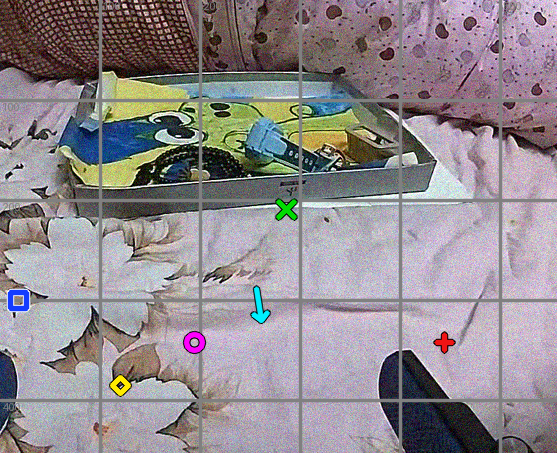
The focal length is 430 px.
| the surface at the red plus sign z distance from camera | 0.265 m |
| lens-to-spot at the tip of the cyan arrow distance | 0.265 m |
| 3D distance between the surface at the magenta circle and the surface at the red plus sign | 0.162 m |
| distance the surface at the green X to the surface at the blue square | 0.229 m |
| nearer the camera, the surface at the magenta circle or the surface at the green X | the surface at the magenta circle |
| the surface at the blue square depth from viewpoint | 0.234 m |
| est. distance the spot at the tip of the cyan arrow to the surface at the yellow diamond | 0.095 m |
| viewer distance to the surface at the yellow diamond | 0.210 m |
